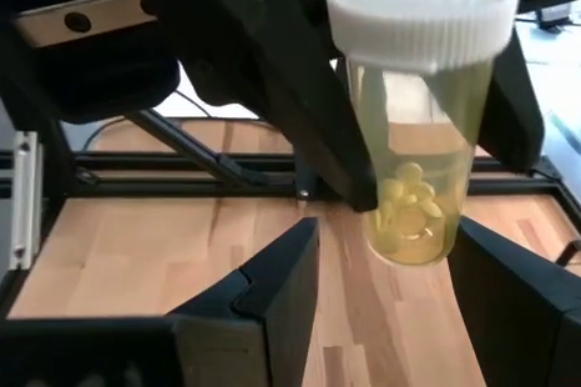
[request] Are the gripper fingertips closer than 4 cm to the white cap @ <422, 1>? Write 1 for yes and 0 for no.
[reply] 0
